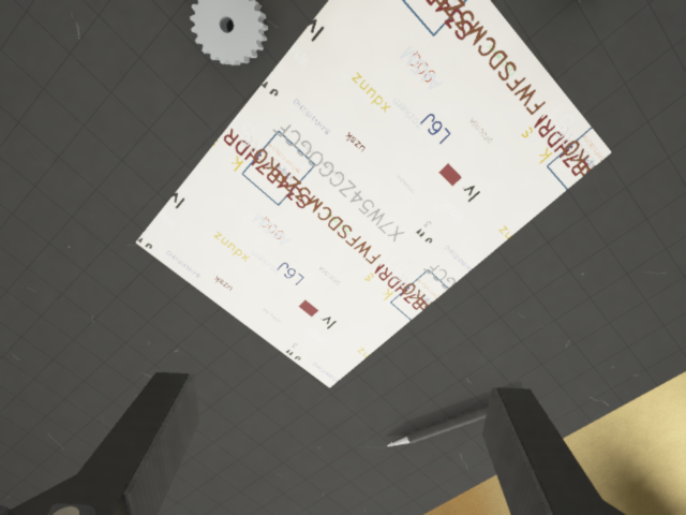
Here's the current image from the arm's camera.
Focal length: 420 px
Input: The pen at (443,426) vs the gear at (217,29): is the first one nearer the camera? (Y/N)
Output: N
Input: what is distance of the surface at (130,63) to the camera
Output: 285 mm
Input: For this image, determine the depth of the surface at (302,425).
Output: 414 mm
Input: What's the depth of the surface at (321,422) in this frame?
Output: 412 mm
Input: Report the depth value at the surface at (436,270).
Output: 343 mm
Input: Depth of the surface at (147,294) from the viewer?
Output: 357 mm
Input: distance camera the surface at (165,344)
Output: 378 mm
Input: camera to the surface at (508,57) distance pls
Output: 279 mm
